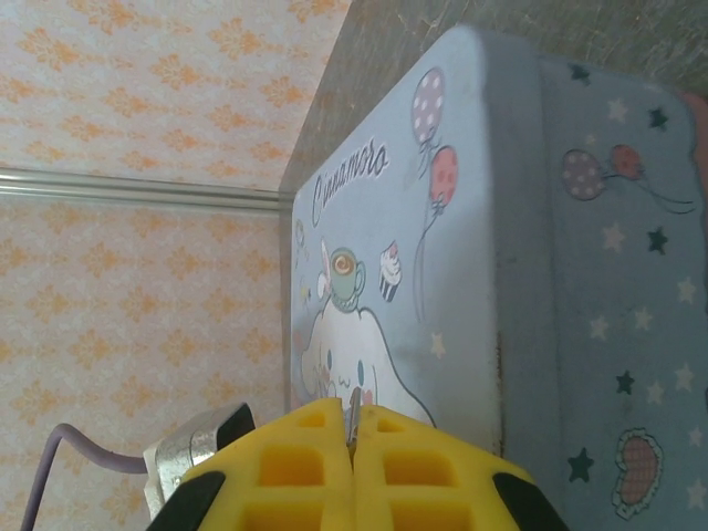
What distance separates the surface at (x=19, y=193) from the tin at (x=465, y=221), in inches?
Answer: 31.8 inches
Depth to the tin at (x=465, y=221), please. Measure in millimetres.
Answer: 90 millimetres
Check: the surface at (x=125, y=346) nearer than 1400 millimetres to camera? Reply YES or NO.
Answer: YES
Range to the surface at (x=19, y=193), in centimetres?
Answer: 67.0 centimetres
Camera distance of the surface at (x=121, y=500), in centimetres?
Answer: 60.5 centimetres
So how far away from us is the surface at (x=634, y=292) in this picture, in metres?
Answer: 0.094 metres
